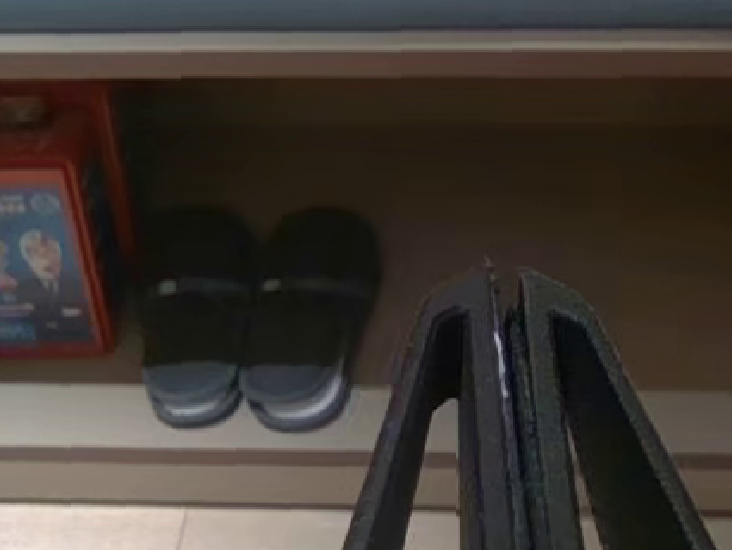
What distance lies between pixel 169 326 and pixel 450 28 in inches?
16.11

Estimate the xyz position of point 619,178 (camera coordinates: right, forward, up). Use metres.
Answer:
(0.267, 1.177, 0.101)

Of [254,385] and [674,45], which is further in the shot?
[254,385]

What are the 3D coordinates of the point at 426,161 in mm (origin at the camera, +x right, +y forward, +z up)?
(66, 1219, 122)

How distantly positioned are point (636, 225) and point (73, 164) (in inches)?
21.51

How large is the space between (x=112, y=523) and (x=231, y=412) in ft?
0.47

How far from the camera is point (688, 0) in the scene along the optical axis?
68.3 cm

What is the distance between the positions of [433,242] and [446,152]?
157 millimetres

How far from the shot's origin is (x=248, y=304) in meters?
1.00

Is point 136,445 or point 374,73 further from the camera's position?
point 136,445

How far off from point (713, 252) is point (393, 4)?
518mm

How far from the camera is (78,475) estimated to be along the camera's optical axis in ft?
3.09

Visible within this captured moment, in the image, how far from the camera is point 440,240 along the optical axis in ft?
3.65

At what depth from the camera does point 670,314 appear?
3.319ft

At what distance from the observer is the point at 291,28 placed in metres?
0.71

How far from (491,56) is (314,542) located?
1.439 ft

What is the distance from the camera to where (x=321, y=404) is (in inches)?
36.25

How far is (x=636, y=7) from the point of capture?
0.69 m

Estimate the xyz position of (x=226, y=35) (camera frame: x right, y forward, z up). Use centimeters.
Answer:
(-8.6, 71.1, 14.8)

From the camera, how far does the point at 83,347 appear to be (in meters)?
1.00
